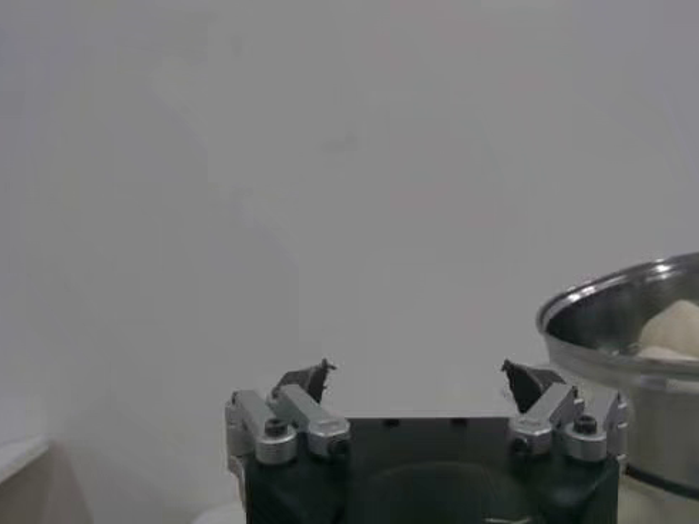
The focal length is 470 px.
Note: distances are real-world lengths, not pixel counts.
Query: What distance is there between the spot at pixel [9, 53] and the spot at pixel [412, 378]?
Result: ~674 mm
Query: Tell me the distance from the viewpoint to the spot at pixel [101, 173].
Result: ~642 mm
Query: I want to know how far the spot at pixel [379, 114] is from the camera.
Result: ~635 mm
Query: How far away from the viewer does the spot at pixel [412, 378] sit?
Result: ~673 mm
Query: How far away does the spot at pixel [9, 53] sit from the point where this was shot?
Result: ~626 mm
Query: For this image, determine the depth of the spot at pixel [610, 106].
Result: ~627 mm
Query: Check: the spot at pixel [453, 94] nearer than 300 mm to camera?
Result: Nope
